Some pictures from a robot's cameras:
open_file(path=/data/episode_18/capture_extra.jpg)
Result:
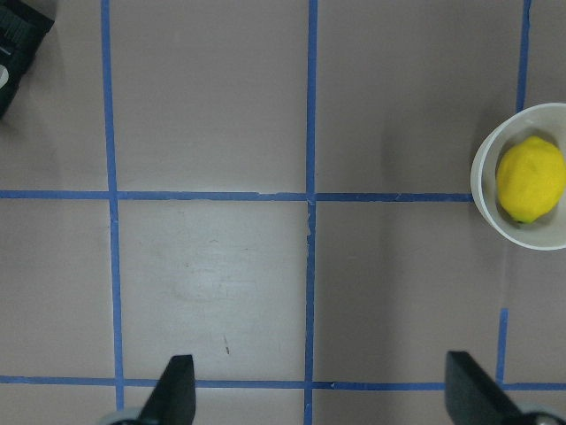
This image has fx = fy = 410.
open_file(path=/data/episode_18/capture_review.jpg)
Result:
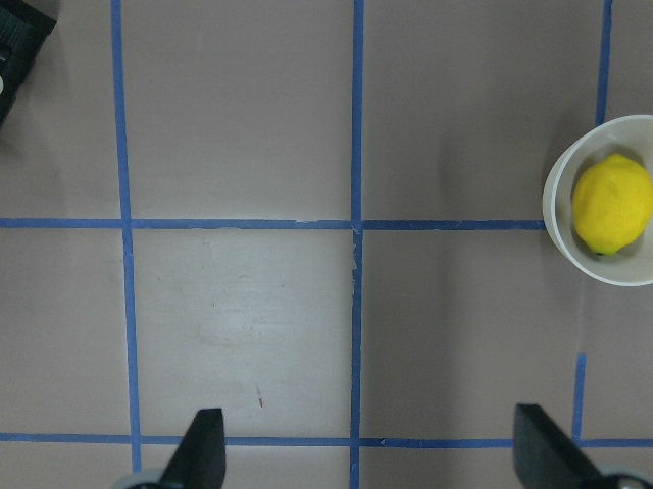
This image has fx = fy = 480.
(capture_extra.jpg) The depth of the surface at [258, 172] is 487 mm.
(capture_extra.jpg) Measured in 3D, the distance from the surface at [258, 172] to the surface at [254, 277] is 129 mm.
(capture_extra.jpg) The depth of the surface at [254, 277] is 506 mm.
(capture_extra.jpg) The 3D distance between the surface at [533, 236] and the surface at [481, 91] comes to 174 mm.
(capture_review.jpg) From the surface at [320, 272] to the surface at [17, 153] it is 326 mm.
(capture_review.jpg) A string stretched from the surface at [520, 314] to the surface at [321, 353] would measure 214 mm.
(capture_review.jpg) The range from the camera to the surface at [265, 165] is 477 mm.
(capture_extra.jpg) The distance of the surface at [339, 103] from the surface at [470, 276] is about 263 mm.
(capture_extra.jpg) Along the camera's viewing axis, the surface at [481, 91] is 469 mm out.
